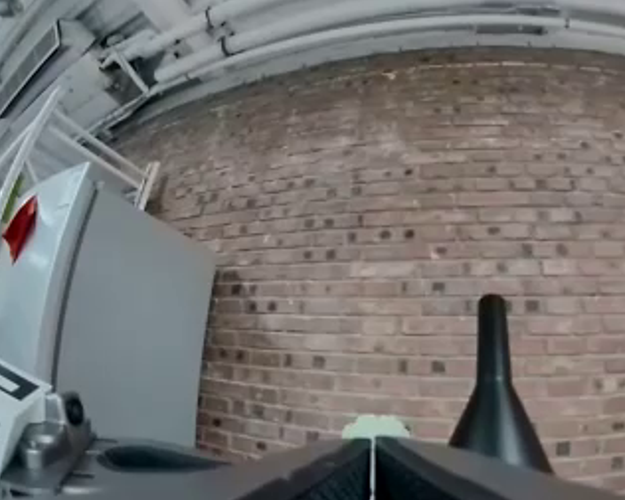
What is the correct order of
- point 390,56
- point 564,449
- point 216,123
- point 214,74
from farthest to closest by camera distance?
point 214,74 > point 216,123 > point 390,56 > point 564,449

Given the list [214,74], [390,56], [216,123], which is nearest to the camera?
[390,56]

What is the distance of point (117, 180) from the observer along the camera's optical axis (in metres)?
1.328

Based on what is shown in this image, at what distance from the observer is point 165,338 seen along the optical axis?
32.60 inches

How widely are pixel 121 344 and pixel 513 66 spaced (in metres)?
1.680

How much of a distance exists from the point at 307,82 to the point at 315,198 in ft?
2.185

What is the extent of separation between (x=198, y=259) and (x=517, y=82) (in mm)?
1373

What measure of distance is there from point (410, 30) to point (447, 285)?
1213 mm

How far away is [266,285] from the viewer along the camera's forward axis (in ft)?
3.366

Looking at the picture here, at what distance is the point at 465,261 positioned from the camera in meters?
0.803

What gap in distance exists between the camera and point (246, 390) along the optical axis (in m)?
0.922

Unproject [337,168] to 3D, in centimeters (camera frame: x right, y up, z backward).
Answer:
(8.5, 29.8, -108.8)

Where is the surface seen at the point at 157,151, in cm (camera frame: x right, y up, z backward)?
(-87.2, 55.2, -162.3)

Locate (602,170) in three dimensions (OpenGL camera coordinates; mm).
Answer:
(958, 307, -713)

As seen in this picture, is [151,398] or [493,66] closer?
[151,398]

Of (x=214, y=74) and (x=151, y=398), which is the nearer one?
(x=151, y=398)

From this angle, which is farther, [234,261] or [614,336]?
[234,261]

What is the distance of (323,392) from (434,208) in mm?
671

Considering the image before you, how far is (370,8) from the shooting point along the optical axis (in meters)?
1.046

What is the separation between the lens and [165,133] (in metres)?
1.661

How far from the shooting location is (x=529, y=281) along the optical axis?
71.0 centimetres

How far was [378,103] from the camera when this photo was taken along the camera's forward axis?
1141mm

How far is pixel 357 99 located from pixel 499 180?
674 mm
